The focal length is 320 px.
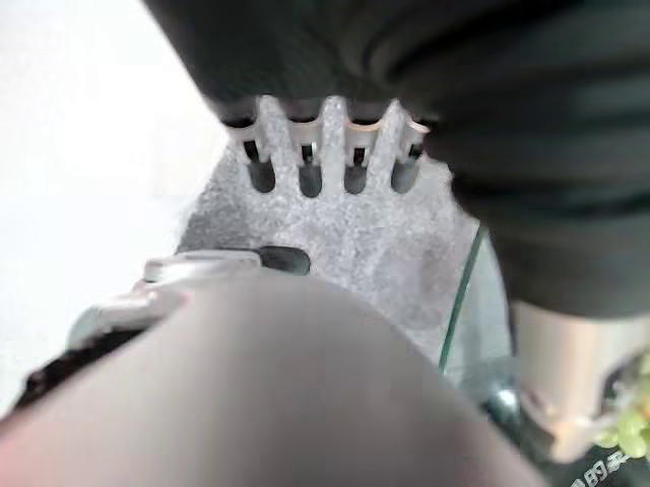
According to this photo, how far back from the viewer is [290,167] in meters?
0.658

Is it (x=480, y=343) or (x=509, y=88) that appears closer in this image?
(x=509, y=88)

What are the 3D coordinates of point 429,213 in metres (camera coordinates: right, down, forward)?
(0.211, -0.111, 0.702)

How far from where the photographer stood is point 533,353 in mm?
82

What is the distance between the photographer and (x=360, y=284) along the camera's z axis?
69.4 centimetres

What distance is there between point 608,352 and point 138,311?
21.4cm

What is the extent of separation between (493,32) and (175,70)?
0.756 metres

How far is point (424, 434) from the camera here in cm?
10.9

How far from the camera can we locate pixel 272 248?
2.137 feet

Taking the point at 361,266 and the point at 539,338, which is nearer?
the point at 539,338

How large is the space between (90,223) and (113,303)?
55.4cm

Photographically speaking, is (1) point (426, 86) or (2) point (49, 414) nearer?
(1) point (426, 86)

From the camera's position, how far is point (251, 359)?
0.142 metres

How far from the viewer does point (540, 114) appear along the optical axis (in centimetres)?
4.3

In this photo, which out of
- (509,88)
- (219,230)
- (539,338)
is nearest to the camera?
(509,88)

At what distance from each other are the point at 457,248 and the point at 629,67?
725mm

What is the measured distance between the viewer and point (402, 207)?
2.272 feet

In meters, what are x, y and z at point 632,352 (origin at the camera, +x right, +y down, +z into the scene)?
(0.070, 0.021, 0.074)

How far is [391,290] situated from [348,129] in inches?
23.42

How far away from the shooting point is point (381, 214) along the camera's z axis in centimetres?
68.7

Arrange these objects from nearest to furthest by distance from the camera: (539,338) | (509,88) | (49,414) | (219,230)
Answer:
1. (509,88)
2. (539,338)
3. (49,414)
4. (219,230)

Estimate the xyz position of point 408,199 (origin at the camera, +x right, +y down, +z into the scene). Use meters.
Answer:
(0.163, -0.141, 0.693)

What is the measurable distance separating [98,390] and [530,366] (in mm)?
156
